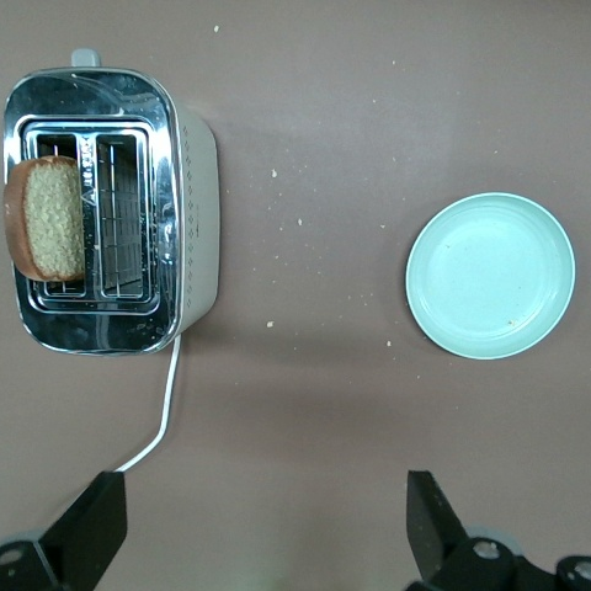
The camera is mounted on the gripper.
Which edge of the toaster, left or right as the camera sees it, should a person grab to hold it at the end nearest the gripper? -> right
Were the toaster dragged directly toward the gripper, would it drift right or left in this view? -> right
